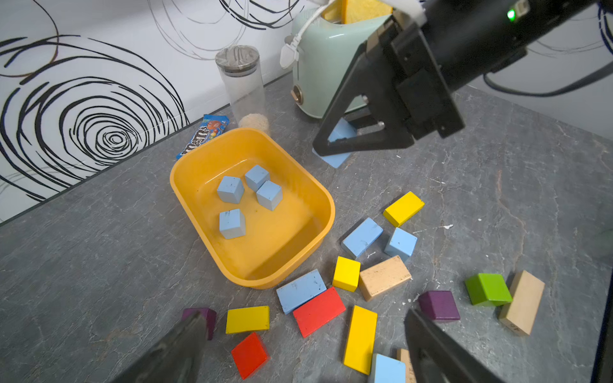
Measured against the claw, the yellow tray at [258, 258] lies left.
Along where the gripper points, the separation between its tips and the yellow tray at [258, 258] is 17.6 cm.
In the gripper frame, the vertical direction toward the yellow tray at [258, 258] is down.
